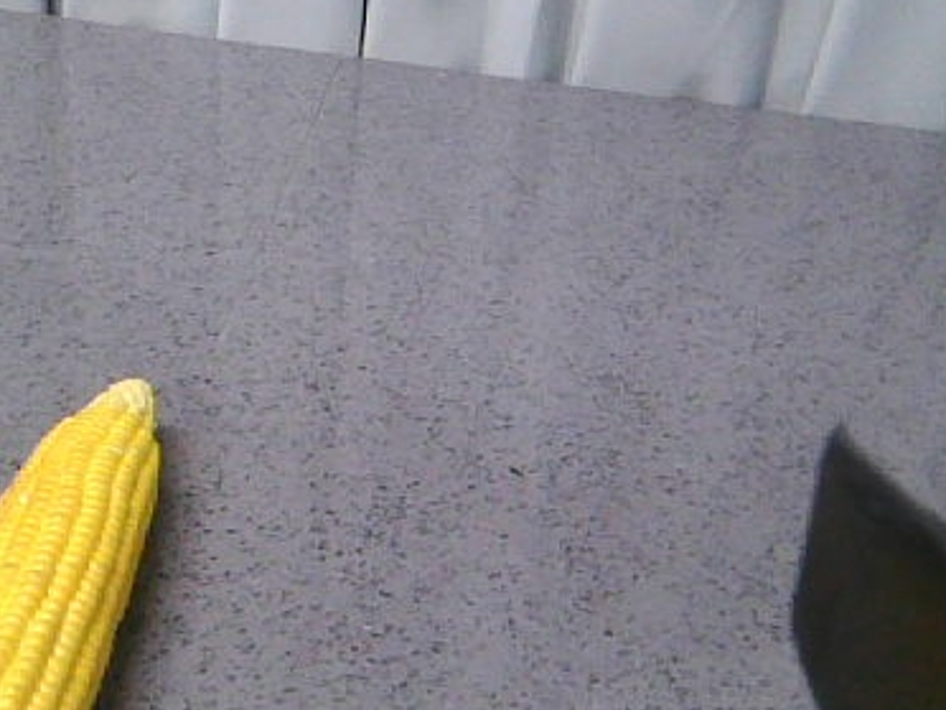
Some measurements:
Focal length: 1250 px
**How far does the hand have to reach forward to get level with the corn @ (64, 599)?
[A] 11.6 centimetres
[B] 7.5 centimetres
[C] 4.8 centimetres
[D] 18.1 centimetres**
[D] 18.1 centimetres

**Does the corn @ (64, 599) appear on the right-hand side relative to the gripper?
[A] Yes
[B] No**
[B] No

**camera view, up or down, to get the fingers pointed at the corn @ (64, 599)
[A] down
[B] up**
[A] down

